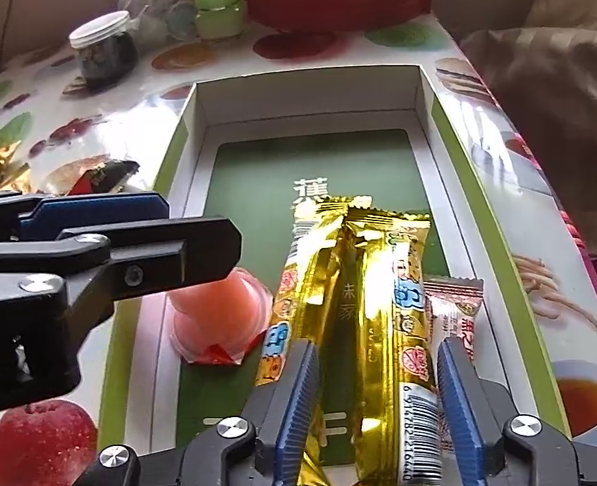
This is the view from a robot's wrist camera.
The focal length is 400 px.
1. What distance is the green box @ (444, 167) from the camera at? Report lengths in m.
Roughly 0.202 m from the viewpoint.
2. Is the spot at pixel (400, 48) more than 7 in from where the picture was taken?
yes
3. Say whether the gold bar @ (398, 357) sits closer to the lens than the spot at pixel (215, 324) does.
yes
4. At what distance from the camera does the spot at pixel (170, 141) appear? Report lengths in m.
About 0.204 m from the camera.
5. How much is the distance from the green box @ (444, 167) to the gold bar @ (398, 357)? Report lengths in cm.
Best guess: 12.7 cm.
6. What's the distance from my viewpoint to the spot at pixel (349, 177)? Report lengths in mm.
About 220 mm from the camera.
